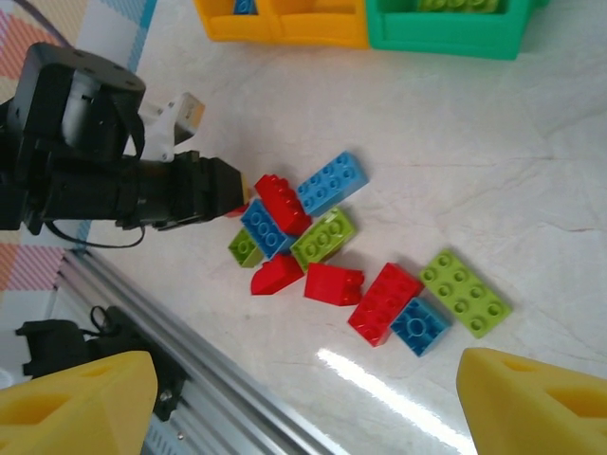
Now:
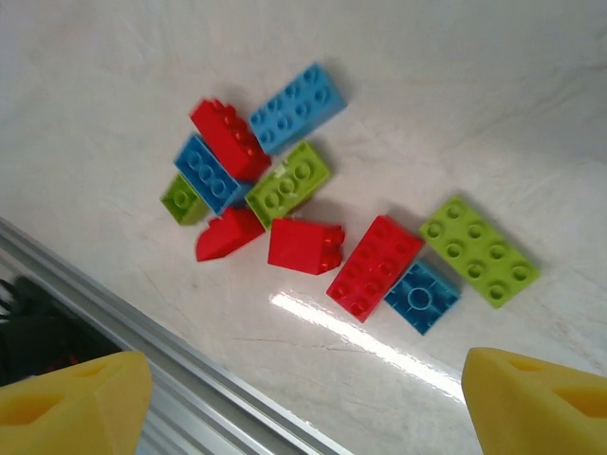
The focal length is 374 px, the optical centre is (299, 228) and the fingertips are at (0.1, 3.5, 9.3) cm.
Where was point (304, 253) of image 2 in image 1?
[330, 289]
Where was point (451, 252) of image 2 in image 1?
[442, 292]
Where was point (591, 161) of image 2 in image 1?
[547, 225]
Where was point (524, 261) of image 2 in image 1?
[496, 300]
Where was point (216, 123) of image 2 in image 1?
[273, 192]
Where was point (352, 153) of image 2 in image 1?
[371, 216]
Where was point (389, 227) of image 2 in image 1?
[395, 271]
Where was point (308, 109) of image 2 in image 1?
[339, 183]
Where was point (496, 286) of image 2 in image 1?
[476, 320]
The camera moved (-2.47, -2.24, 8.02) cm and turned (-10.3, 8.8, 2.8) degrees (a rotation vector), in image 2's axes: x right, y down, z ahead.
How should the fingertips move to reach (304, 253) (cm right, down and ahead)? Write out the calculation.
Match in image 1: (330, 289)
Lens distortion: small
Without the rotation = (330, 289) rotated by (10.3, -8.8, -2.8) degrees = (274, 221)
Disparity in y = 221 - 253 = -32 px
Pixels from centre = 221 - 228 = -7 px
Depth = (focal length * move down - pixels from centre * move ahead) / disparity = (374 * (-2.24) - (-7) * 8.02) / (-32) = (-837.76 - (-56.14)) / (-32) = -781.62 / (-32) = 24.4 cm
Right of the camera = (x - centre x) * depth / focal length = (304 - 299) * 24.4 / 374 = 0.3 cm
Down from the camera = (y - centre y) * depth / focal length = (253 - 228) * 24.4 / 374 = 1.6 cm
Offset = (right, down, depth) - fingertips = (0.3, 1.6, 24.4) - (0.1, 3.5, 9.3) = (0.2, -1.9, 15.1) cm
Between the fingers? no
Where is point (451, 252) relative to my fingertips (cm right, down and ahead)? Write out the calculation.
Match in image 1: (442, 292)
Lens distortion: small
Without the rotation = (442, 292) rotated by (10.3, -8.8, -2.8) degrees = (379, 217)
Disparity in x = 379 - 451 = -72 px
Pixels from centre = 379 - 299 = 80 px
Depth = (focal length * move right - pixels from centre * move ahead) / disparity = (374 * (-2.47) - 80 * 8.02) / (-72) = (-923.78 - 641.6) / (-72) = -1565.38 / (-72) = 21.7 cm
Right of the camera = (x - centre x) * depth / focal length = (451 - 299) * 21.7 / 374 = 8.8 cm
Down from the camera = (y - centre y) * depth / focal length = (252 - 228) * 21.7 / 374 = 1.4 cm
Offset = (right, down, depth) - fingertips = (8.8, 1.4, 21.7) - (0.1, 3.5, 9.3) = (8.7, -2.1, 12.4) cm
Between the fingers? no
